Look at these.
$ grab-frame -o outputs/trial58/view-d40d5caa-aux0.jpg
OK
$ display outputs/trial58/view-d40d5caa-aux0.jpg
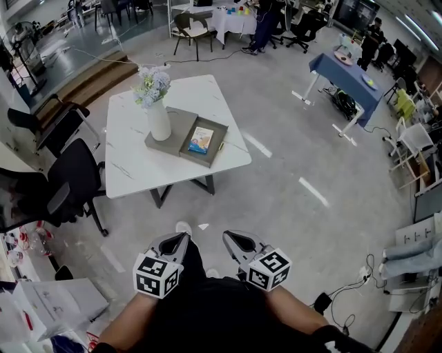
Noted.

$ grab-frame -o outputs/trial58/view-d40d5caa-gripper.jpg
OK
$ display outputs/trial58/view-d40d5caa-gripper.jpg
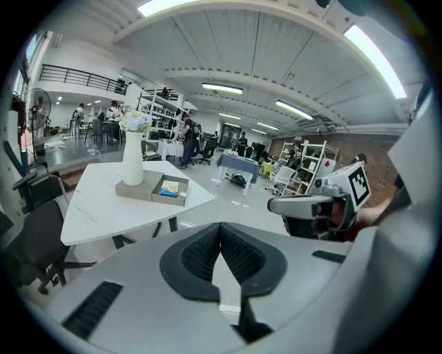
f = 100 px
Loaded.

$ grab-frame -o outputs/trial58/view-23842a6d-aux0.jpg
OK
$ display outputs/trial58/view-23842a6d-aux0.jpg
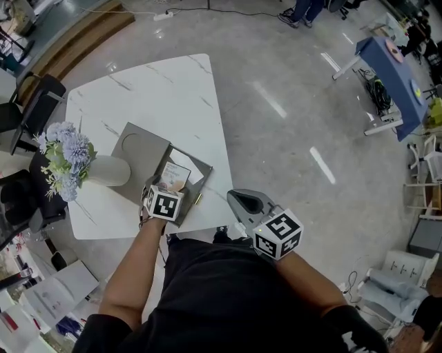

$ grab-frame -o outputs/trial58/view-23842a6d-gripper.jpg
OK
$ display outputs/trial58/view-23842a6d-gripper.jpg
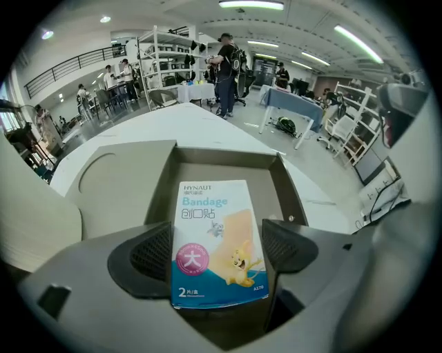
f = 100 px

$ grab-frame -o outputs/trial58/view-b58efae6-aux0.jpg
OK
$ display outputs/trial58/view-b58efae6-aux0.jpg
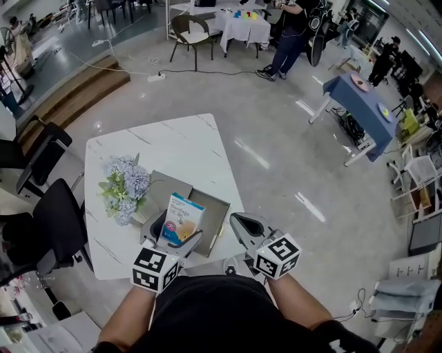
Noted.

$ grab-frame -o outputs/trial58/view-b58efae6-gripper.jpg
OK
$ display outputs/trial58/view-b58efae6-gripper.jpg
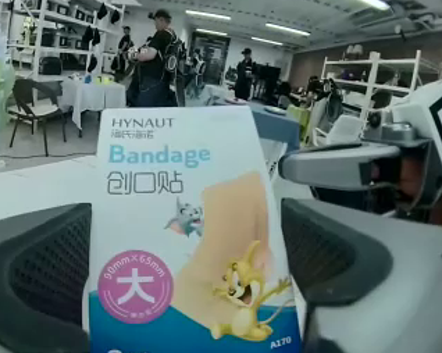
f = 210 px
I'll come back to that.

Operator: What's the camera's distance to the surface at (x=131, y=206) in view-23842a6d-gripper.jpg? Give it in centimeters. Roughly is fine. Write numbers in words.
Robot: Eight centimetres.
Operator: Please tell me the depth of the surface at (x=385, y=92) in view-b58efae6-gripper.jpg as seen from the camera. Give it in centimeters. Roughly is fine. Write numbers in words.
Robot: Three hundred twenty centimetres.
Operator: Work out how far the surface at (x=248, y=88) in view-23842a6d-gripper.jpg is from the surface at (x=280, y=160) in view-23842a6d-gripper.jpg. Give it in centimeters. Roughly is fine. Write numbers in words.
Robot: Three hundred forty-two centimetres.
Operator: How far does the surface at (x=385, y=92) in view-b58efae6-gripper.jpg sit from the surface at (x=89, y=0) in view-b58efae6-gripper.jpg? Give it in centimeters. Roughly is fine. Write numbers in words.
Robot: Five hundred thirty-one centimetres.
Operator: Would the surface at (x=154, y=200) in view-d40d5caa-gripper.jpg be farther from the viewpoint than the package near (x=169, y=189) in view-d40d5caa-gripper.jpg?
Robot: No.
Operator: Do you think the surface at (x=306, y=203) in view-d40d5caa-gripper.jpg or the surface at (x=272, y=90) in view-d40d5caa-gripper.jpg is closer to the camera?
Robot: The surface at (x=306, y=203) in view-d40d5caa-gripper.jpg.
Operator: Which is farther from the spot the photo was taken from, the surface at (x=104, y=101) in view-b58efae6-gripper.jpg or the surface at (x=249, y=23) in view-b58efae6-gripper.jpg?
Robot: The surface at (x=249, y=23) in view-b58efae6-gripper.jpg.
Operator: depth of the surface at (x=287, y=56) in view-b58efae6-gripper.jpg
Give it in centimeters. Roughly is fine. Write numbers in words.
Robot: Four hundred sixty-six centimetres.
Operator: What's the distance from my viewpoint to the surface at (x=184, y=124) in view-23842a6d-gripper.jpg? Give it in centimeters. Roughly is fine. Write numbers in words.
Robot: Thirty-one centimetres.
